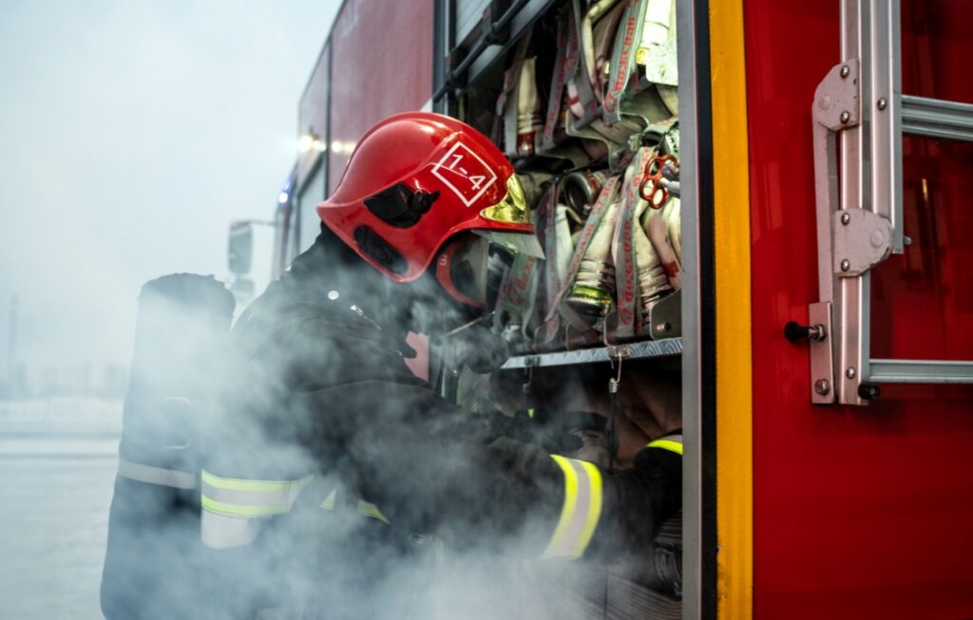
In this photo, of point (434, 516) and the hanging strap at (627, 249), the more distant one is the hanging strap at (627, 249).
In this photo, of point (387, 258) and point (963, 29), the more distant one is point (387, 258).
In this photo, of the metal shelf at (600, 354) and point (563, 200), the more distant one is point (563, 200).
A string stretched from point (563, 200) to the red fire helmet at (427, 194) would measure 0.44 m.
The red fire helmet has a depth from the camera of 1.38 m.
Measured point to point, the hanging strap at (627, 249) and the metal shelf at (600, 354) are 0.16 m apart.
